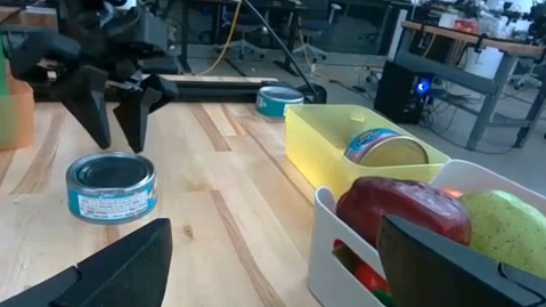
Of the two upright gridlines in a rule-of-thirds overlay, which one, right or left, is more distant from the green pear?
left
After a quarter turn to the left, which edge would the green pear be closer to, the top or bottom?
top
